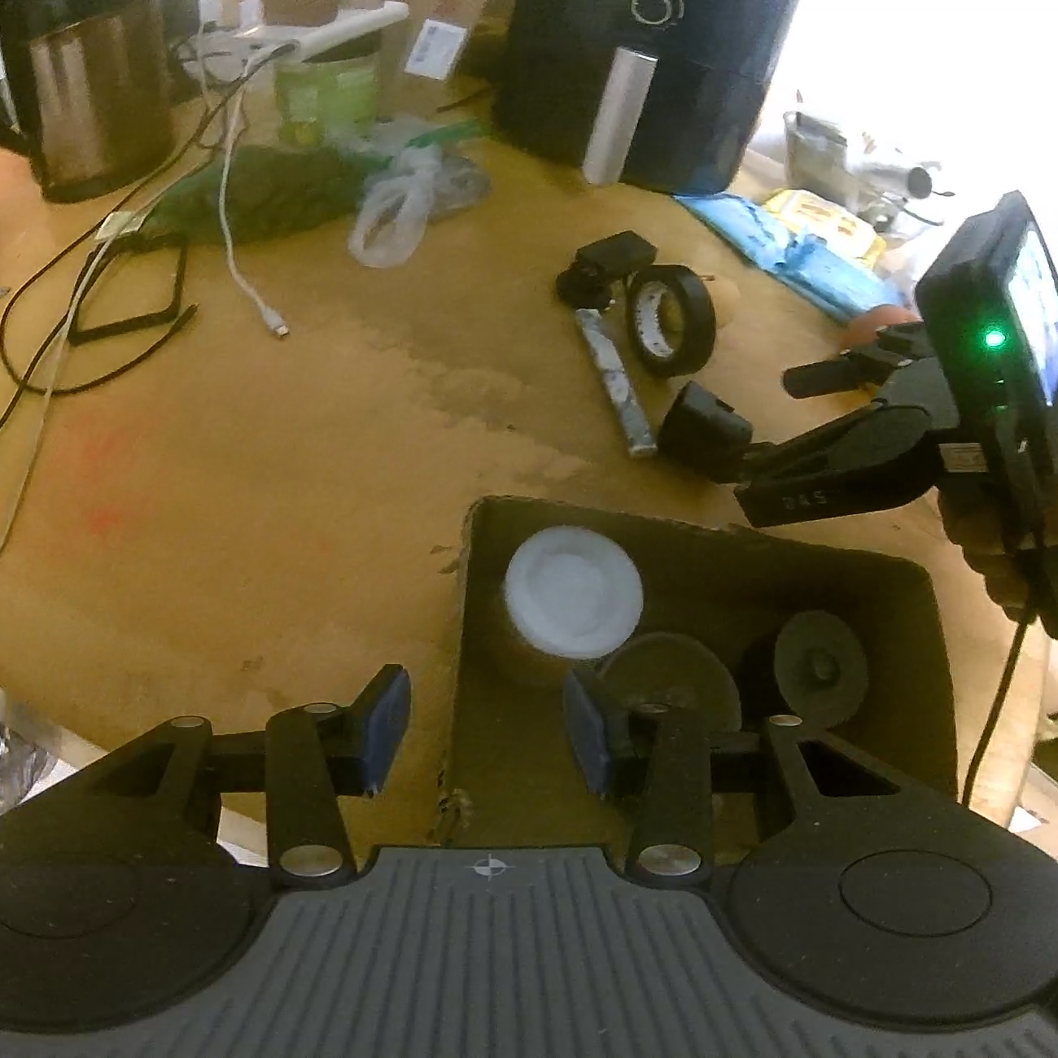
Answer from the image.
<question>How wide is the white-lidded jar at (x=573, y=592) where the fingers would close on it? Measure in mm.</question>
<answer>Maybe 55 millimeters.</answer>
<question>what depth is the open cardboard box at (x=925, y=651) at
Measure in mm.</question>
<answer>Approximately 234 millimeters.</answer>
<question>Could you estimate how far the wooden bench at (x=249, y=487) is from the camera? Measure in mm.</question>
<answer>That's 309 millimeters.</answer>
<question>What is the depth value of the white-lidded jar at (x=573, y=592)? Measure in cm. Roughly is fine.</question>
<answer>Depth: 23 centimeters.</answer>
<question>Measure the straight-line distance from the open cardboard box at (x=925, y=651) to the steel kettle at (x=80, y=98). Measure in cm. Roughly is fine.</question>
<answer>Looks like 74 centimeters.</answer>
